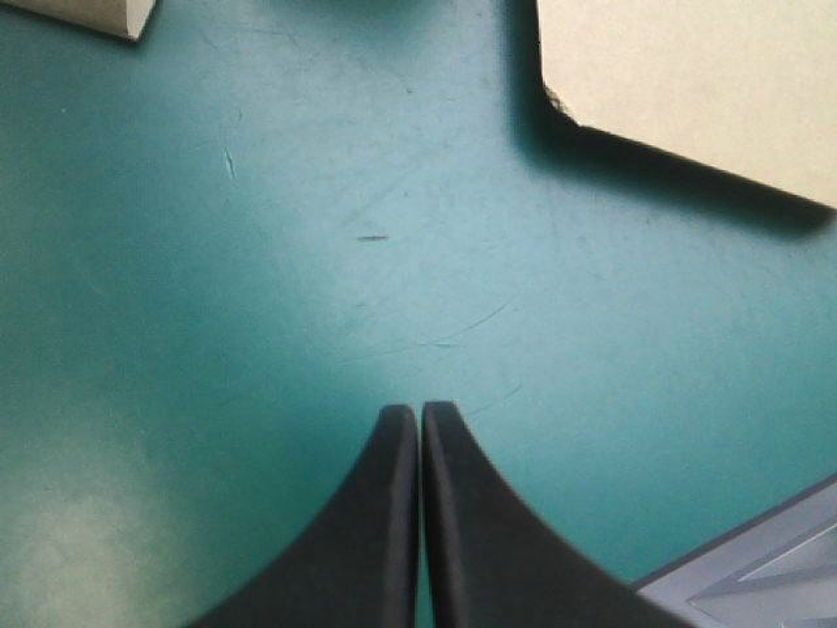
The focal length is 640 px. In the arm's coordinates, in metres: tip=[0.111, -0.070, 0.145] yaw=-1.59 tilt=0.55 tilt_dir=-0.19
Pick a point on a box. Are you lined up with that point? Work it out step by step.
Box: pixel (693, 79)
Going straight down, the gripper lands at: (394, 431)
Error right in the picture ~ 0.106 m
Error up in the picture ~ 0.115 m
Picture right, in the arm's axes = (cos(yaw), sin(yaw)) = (cos(-1.59), sin(-1.59)) = (-0.019, -1.000)
Picture up, in the arm's axes = (-sin(yaw), cos(yaw)) = (1.000, -0.019)
Move = error right * picture right + error up * picture up = 0.106 * (-0.019, -1.000) + 0.115 * (1.000, -0.019) = (0.113, -0.108) m
Goal = tip + move = (0.111, -0.070) + (0.113, -0.108) = (0.224, -0.178) m
Distance to move = sqrt(0.113**2 + (-0.108)**2) = 0.156 m
Lined up (within 0.02 m)? 0.156 >= 0.02, so no
